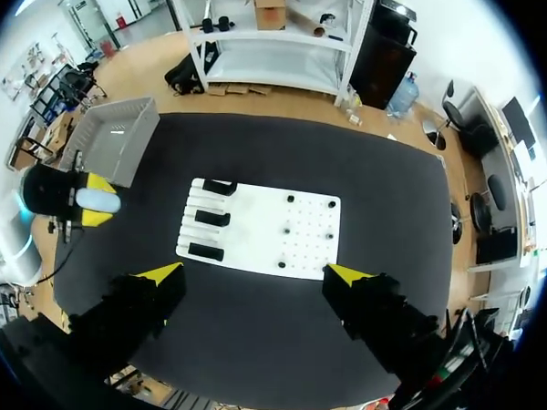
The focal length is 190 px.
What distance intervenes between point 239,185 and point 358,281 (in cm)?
31.2

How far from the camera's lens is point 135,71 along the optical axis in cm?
158.0

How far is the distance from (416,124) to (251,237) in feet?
6.40

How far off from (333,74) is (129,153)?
161.3 cm

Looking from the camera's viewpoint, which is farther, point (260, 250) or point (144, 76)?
point (144, 76)

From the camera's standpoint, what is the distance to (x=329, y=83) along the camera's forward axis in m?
1.26

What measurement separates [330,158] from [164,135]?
1.317 feet

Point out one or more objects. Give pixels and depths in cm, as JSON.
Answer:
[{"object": "grey slotted box", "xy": [116, 138], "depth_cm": 41.4}, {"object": "case", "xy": [98, 200], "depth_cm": 13.4}, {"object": "board", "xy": [299, 233], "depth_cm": 34.3}]

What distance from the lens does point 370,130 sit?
51.20 inches

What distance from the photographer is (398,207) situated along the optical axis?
36.8cm

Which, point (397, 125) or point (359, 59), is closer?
point (359, 59)

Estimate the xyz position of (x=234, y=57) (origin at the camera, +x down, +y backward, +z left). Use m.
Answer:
(-1.336, -1.348, 0.327)

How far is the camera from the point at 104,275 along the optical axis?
0.973 feet

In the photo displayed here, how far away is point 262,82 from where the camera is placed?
1287mm

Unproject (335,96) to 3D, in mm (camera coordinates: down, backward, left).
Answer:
(-922, -1400, -541)

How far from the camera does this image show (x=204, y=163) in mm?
383

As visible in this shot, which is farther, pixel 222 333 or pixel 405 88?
pixel 405 88

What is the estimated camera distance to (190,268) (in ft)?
1.05
